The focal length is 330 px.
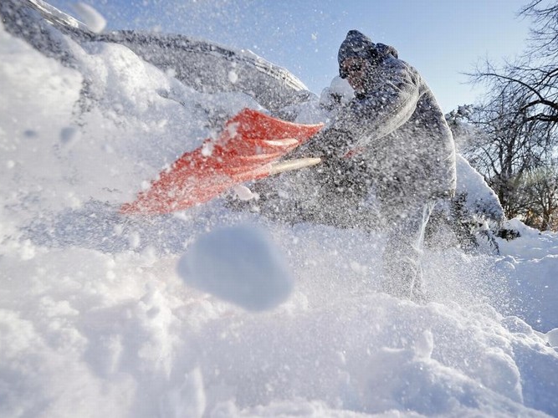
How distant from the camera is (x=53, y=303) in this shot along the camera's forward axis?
86cm

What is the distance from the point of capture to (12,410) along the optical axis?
23.3 inches

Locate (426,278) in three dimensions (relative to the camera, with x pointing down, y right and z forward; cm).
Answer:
(58, 122, 266)

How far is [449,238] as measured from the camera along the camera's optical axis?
4094 millimetres

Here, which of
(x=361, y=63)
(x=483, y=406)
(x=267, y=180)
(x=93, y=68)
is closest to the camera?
(x=483, y=406)

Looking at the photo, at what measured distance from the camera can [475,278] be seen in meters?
3.13

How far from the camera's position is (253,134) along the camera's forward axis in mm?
1881

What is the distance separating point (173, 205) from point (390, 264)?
4.21 ft

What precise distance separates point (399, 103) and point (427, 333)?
3.68ft

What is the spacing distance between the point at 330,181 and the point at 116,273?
177 cm

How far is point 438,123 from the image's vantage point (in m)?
1.96

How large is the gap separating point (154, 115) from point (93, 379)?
1.27 meters

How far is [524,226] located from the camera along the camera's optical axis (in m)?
6.38

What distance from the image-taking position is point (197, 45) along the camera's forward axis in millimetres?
4797

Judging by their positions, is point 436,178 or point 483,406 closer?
point 483,406

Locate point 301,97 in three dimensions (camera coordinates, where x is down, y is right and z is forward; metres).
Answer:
(-1.89, 0.39, 5.49)

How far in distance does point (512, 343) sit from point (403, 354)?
0.48 m

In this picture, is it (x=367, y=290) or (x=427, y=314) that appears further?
(x=367, y=290)

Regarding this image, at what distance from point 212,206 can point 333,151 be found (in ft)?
3.01

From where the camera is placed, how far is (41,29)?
1.20 metres

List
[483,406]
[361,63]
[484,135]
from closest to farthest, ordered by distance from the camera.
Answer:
1. [483,406]
2. [361,63]
3. [484,135]

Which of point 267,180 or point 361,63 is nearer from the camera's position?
point 361,63

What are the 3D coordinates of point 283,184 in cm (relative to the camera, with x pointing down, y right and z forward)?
(-21, 4, 272)
